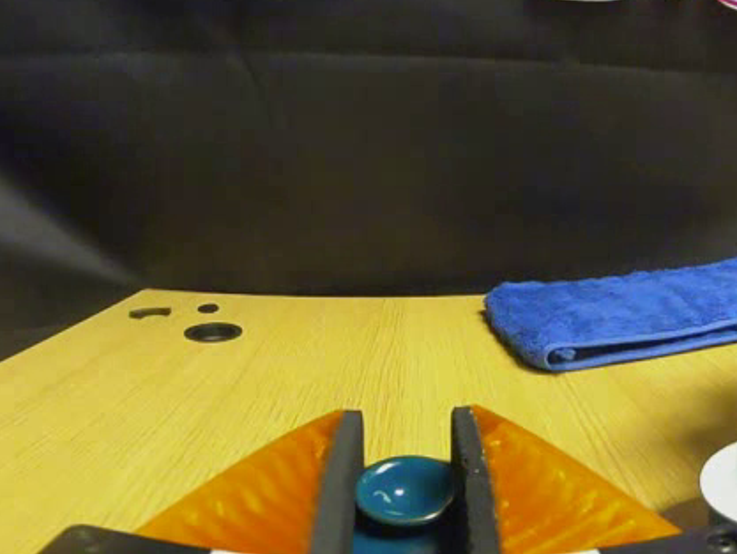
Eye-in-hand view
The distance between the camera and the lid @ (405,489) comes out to 130mm.
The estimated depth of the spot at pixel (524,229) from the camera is 609mm.
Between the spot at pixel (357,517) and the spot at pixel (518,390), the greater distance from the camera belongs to the spot at pixel (518,390).
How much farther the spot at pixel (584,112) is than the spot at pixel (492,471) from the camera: 420mm.
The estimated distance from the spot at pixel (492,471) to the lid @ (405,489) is 23mm.
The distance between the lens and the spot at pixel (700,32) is 487mm.
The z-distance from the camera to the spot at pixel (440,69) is 516mm.
